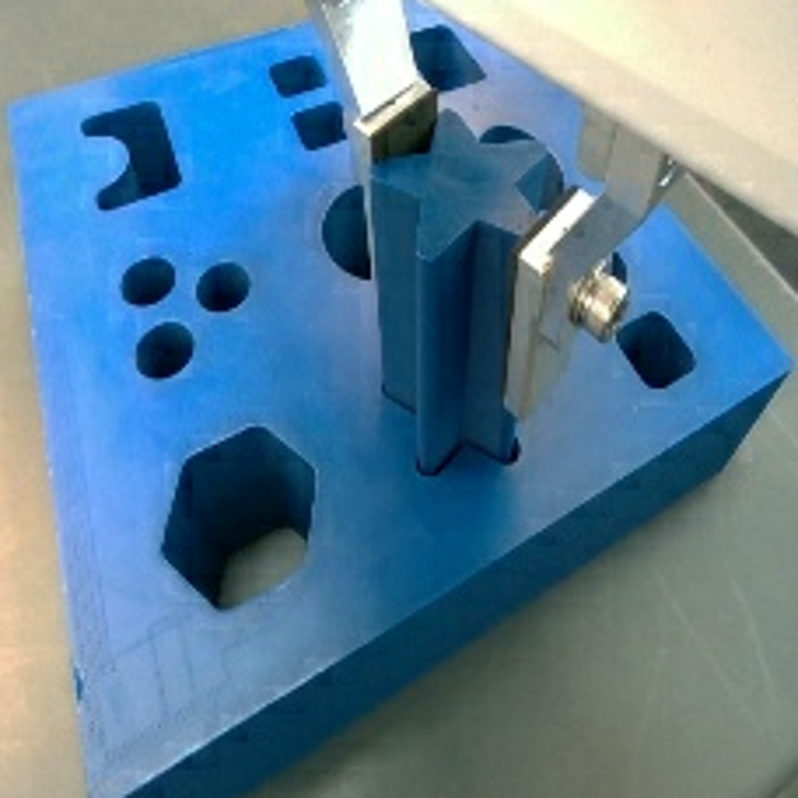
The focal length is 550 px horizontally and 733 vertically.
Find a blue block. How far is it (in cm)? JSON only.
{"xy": [211, 376], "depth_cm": 17.4}
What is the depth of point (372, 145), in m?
0.118
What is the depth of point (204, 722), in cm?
13.0
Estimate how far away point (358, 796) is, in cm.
16.8
